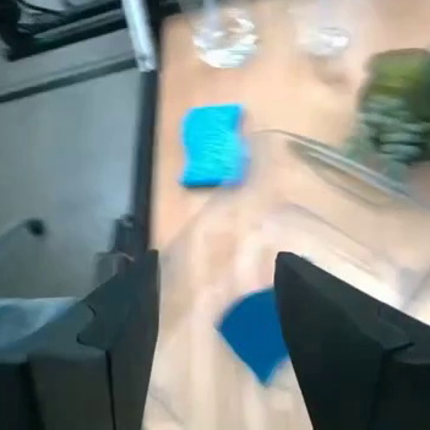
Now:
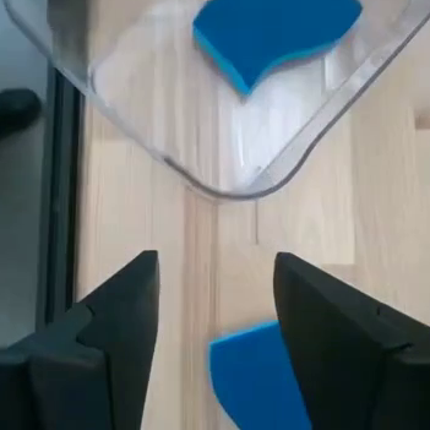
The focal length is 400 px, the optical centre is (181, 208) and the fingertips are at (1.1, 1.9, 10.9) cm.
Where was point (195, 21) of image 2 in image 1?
[219, 329]
